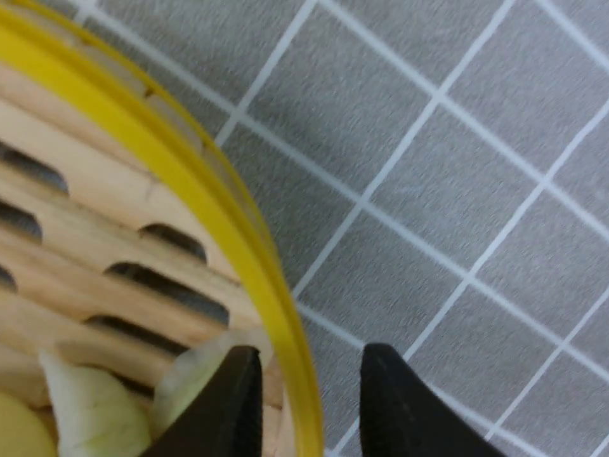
> The spot at (391, 132) and the spot at (221, 381): which of them is farther from the lens?
spot at (391, 132)
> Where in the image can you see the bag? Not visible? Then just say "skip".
skip
> Give a pixel on the steamer, and its distance along the optical axis in cm. Not visible? Then just say "skip".
(84, 197), 14 cm
> Please give distance of the spot at (599, 395) from the spot at (225, 65). I need it in cm. No need to be exact.
18
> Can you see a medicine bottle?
No
